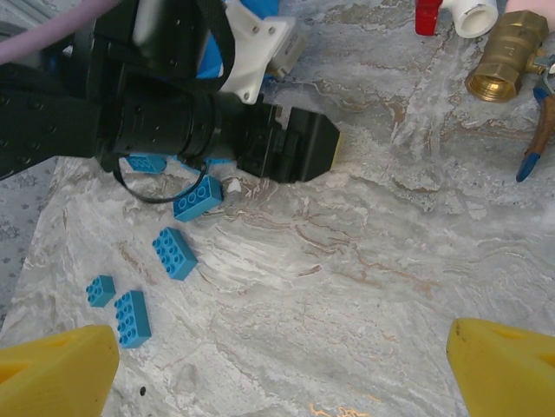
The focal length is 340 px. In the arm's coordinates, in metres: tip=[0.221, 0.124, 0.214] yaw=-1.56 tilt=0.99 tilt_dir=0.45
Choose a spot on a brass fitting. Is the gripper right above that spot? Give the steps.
Brass fitting: at (519, 34)
Going straight down, the gripper lands at: (430, 346)
Error right in the picture ≈ 0.109 m
Error up in the picture ≈ 0.210 m
Picture right, in the arm's axes = (cos(yaw), sin(yaw)) = (cos(-1.56), sin(-1.56)) = (0.011, -1.000)
Picture up, in the arm's axes = (-sin(yaw), cos(yaw)) = (1.000, 0.011)
Move = error right × picture right + error up × picture up = 0.109 × (0.011, -1.000) + 0.210 × (1.000, 0.011) = (0.211, -0.107) m
New position = tip + move = (0.221, 0.124) + (0.211, -0.107) = (0.432, 0.017) m
Distance to move = √(0.211² + (-0.107)²) = 0.237 m
Lined up (within 0.02 m)? 0.237 ≥ 0.02, so no
